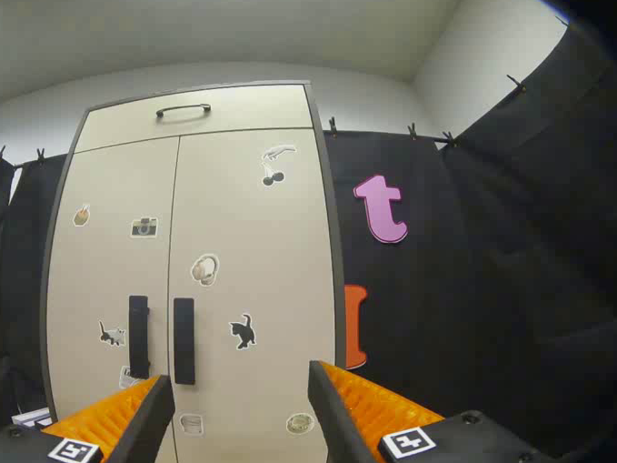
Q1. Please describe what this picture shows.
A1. The picture shows a pale cabinet with dark edges and several stickers on its doors, standing before black curtains, with two orange-padded gripper fingers at the bottom of the view.

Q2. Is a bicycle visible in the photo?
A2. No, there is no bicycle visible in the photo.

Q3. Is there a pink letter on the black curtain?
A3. Yes, there is.

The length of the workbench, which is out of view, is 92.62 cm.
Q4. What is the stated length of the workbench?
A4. The stated length of the workbench is 92.62 cm.

Q5. Of the point at (173, 245) and the point at (131, 357), which lies nearer to the camera? Return JSON.
A5. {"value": "point at (131, 357)"}

Q6. Please tell me the depth of the point at (263, 49) as seen from the camera. Measure in centimetres. Return JSON.
A6. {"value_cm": 202.7}

Q7. what is distance of the shoe cabinet seen at (190, 278) to the camera
Measure in centimetres. Return JSON.
A7. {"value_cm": 41.8}

